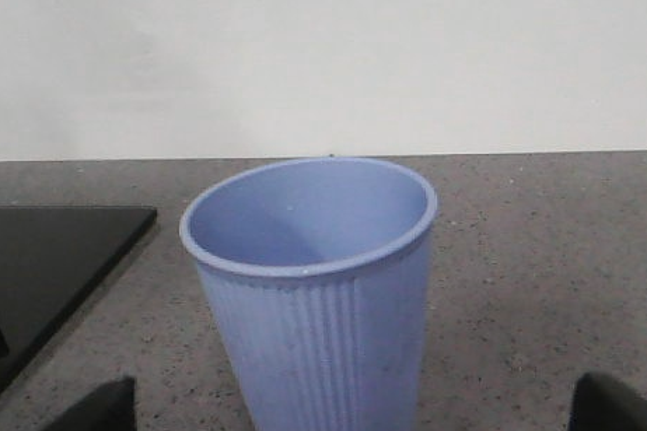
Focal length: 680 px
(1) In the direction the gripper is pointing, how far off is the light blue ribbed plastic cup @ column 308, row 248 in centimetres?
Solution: 15.0 cm.
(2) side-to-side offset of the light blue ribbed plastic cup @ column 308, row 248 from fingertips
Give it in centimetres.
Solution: 1.8 cm left.
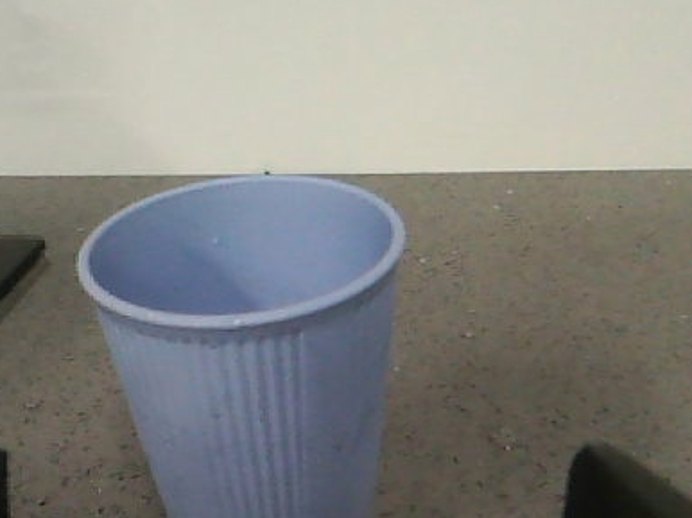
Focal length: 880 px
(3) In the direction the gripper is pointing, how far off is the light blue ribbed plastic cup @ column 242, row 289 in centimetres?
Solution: 15.0 cm.
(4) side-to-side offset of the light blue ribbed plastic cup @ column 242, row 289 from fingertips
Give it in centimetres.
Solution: 1.4 cm left.
